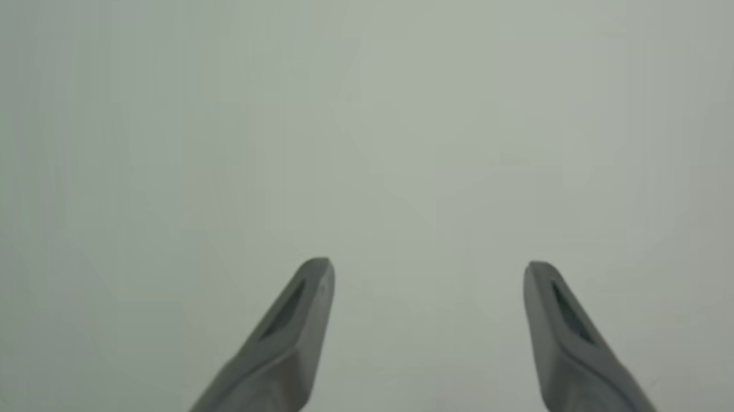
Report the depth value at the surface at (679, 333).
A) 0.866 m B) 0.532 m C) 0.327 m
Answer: B)
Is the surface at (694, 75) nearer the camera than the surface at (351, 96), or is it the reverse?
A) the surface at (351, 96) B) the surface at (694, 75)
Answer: B)
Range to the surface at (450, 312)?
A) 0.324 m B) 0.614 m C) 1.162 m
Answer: B)
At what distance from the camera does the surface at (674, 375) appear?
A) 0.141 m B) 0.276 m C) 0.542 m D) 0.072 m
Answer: C)
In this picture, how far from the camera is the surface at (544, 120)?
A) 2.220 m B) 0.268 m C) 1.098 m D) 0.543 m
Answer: D)
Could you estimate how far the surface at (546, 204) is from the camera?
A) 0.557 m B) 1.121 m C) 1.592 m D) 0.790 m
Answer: A)
